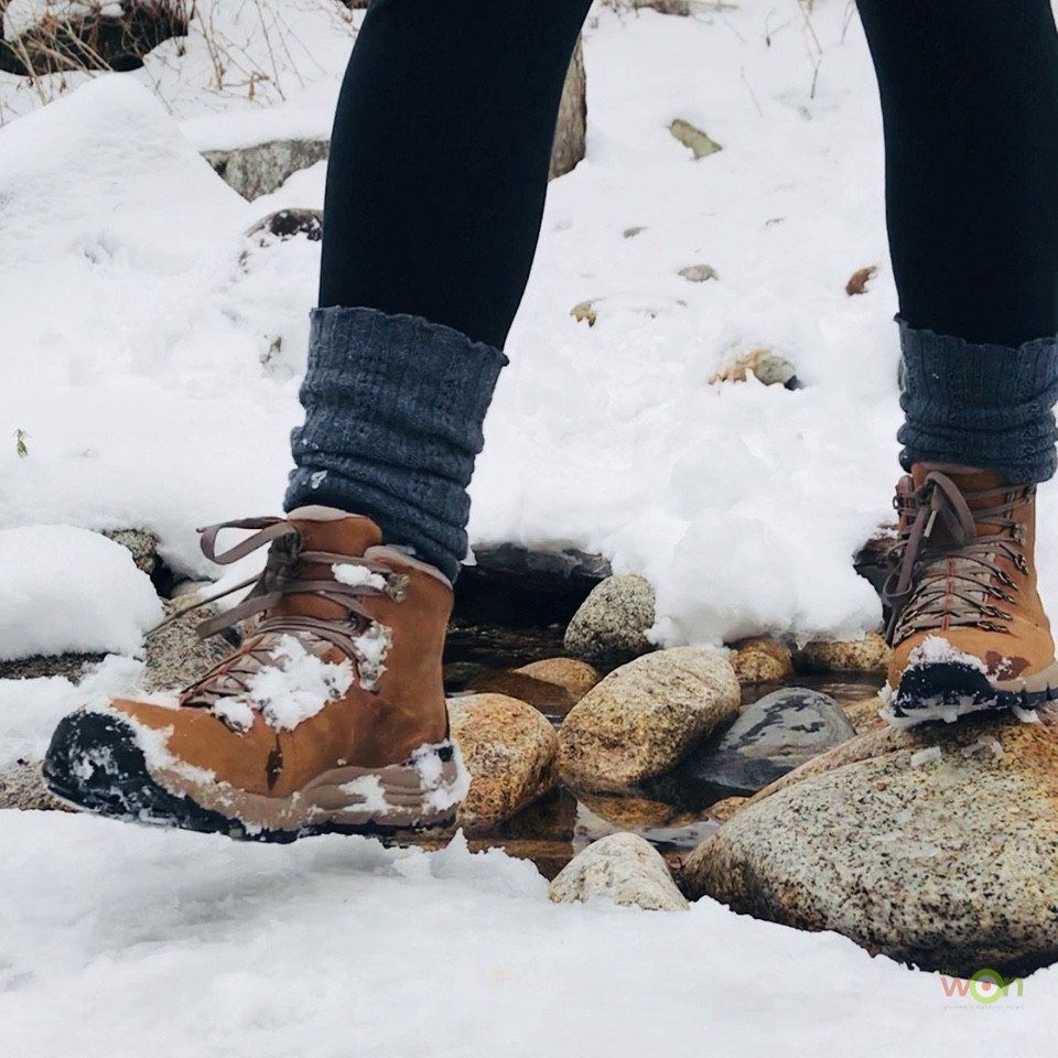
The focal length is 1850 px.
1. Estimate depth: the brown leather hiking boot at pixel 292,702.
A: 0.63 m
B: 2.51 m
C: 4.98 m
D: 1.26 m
D: 1.26 m
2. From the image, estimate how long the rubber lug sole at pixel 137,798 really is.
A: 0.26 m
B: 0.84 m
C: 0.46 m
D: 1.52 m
A: 0.26 m
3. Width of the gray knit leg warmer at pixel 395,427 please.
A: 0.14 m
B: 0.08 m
A: 0.14 m
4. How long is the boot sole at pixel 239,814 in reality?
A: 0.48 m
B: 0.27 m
B: 0.27 m
